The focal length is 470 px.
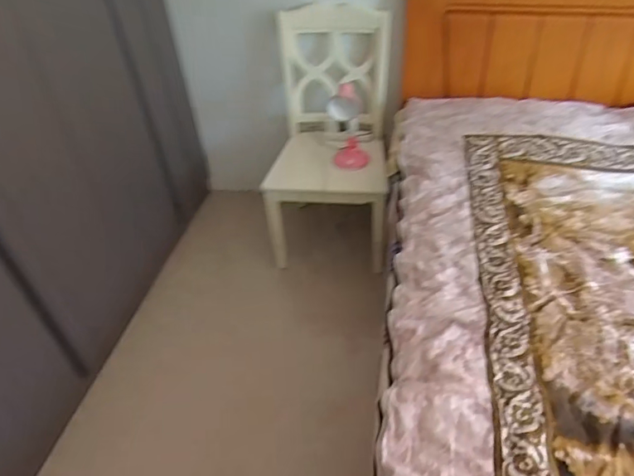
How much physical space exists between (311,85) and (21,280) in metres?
1.275

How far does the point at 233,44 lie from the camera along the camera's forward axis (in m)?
2.148

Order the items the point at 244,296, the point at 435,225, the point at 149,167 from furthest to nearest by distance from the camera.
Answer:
1. the point at 244,296
2. the point at 149,167
3. the point at 435,225

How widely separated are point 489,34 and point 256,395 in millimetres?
1665

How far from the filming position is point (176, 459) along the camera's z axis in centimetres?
167.4

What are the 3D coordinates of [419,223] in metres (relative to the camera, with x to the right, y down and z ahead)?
(0.300, -0.042, 1.359)

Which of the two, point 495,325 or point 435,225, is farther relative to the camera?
point 435,225

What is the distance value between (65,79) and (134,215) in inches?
21.30

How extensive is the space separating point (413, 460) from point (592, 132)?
1341 millimetres

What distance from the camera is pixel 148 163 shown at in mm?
1892

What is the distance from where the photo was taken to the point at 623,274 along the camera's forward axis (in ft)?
3.789

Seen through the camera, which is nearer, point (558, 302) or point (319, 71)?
point (558, 302)

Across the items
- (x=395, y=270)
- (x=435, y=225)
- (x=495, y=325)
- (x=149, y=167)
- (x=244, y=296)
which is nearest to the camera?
(x=495, y=325)

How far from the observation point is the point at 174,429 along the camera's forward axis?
171.9 cm

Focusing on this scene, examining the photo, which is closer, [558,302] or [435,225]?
[558,302]

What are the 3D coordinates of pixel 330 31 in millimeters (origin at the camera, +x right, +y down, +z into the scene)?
(55, -822, 1887)

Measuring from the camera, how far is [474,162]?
4.951ft

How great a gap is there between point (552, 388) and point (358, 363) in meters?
1.193

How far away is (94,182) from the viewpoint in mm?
1641

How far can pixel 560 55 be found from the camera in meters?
1.723

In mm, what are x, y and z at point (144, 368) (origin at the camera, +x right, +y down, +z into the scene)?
(-615, 468, 1736)

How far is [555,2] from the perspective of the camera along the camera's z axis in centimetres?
162.9

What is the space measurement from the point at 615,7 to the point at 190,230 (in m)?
1.880
